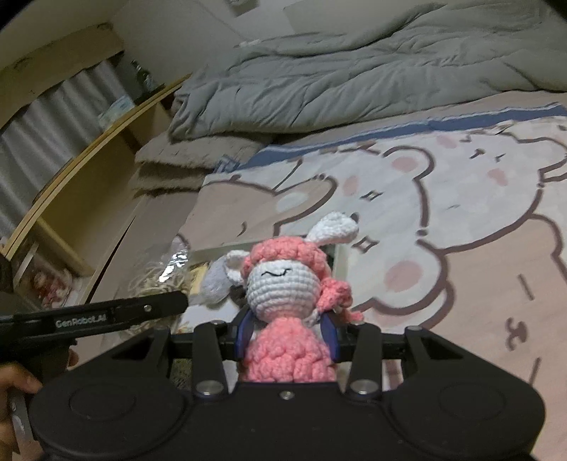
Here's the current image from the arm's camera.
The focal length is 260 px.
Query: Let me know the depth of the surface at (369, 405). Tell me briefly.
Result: Looking through the camera, the surface at (369, 405) is about 2.0 inches away.
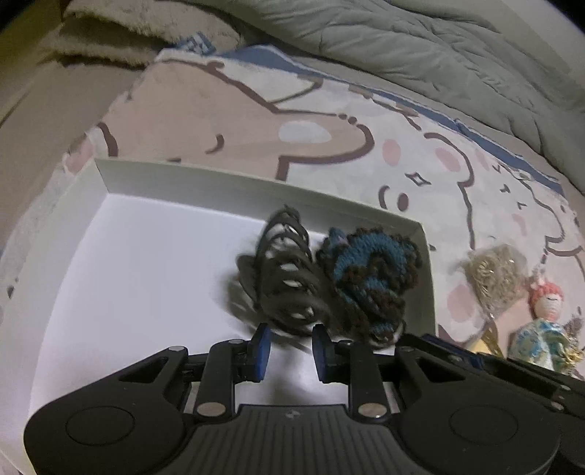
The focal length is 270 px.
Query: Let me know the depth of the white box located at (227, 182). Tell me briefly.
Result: Looking through the camera, the white box located at (227, 182) is about 8.4 inches away.
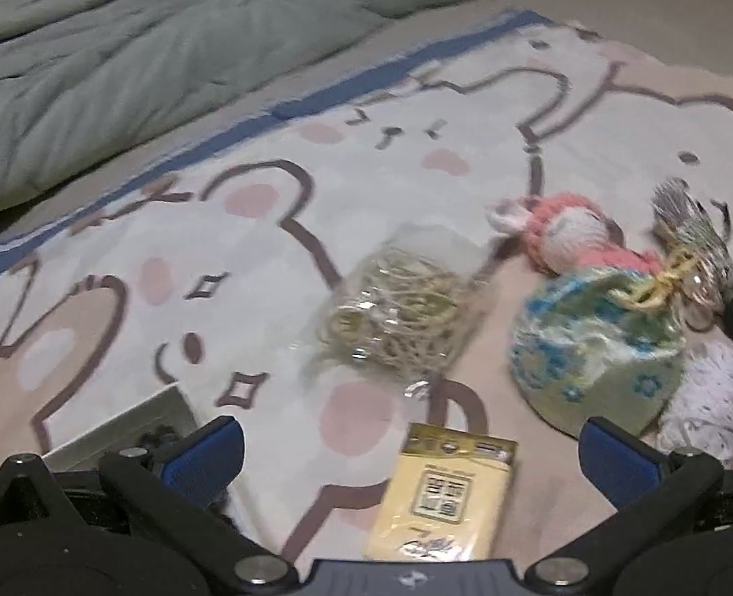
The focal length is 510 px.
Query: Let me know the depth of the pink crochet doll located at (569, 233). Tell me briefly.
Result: Looking through the camera, the pink crochet doll located at (569, 233) is about 11.5 inches away.
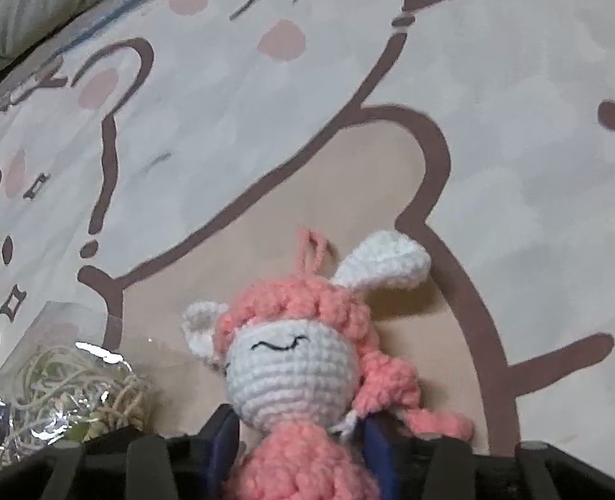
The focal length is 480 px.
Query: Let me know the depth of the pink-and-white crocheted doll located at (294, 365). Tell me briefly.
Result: Looking through the camera, the pink-and-white crocheted doll located at (294, 365) is about 4.7 inches away.
